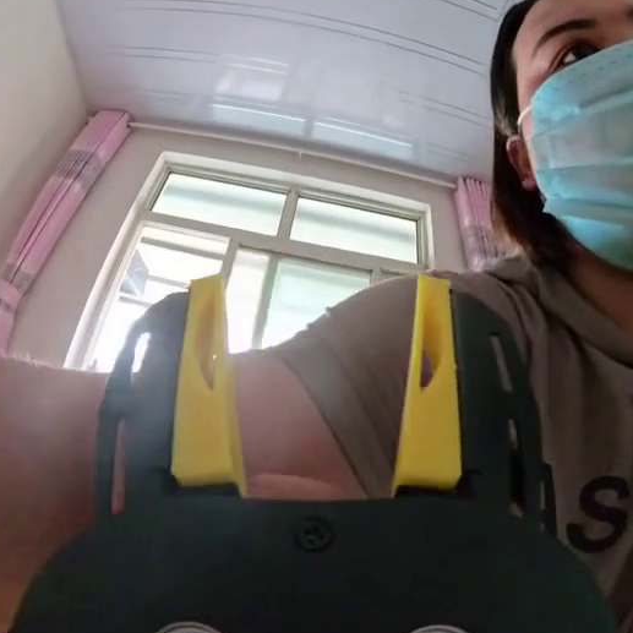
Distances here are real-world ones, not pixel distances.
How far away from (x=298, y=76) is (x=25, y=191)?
241.9 cm

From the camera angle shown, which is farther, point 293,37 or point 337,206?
point 337,206

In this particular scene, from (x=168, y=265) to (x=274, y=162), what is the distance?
4.307 feet

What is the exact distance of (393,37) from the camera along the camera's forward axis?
6.037 ft

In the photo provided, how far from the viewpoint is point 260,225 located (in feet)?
9.501

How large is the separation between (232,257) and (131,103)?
177.5 centimetres

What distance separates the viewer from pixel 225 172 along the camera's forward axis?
290.9cm

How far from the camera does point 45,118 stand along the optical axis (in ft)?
6.635

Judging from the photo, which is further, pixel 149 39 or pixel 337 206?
pixel 337 206

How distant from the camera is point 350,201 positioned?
3.073 meters

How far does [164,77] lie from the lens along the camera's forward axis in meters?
2.257

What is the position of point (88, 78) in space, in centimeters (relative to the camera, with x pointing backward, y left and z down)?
(-220.4, 207.4, -203.4)

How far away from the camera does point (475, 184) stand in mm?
2973

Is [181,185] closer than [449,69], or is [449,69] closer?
[449,69]

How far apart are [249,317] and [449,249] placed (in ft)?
6.159

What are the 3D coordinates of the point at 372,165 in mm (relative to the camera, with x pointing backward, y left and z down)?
(-3003, -531, -1398)

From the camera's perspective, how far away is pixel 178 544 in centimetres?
5.0

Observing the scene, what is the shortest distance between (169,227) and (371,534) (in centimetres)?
305.3

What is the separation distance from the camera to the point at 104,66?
2.104 m

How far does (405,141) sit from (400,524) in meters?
3.209

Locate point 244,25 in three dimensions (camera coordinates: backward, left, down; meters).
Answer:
(-1.835, 0.525, -2.010)
